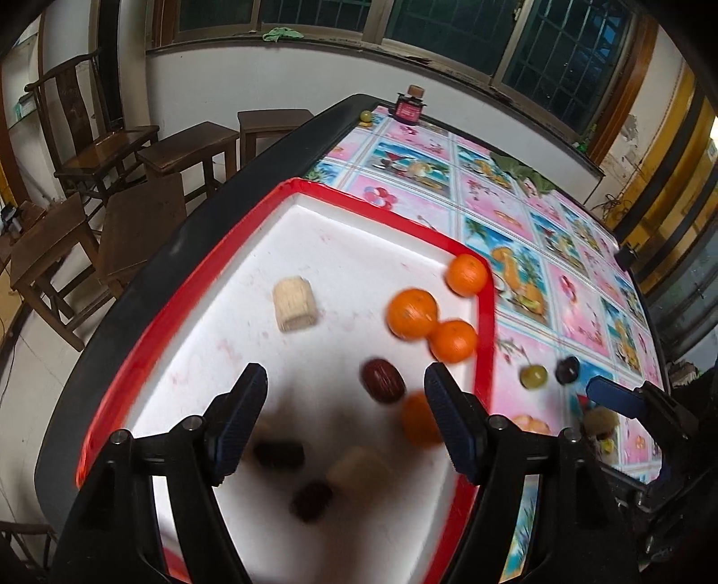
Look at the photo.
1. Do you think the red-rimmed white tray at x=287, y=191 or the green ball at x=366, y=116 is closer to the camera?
The red-rimmed white tray.
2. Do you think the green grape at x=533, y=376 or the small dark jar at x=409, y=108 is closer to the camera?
The green grape.
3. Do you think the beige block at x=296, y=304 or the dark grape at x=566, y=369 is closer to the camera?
The beige block.
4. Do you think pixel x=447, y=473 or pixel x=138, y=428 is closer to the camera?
Pixel x=138, y=428.
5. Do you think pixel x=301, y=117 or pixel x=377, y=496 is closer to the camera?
Pixel x=377, y=496.
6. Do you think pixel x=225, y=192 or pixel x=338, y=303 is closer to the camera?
Pixel x=338, y=303.
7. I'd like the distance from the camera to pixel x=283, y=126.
40.6 inches.
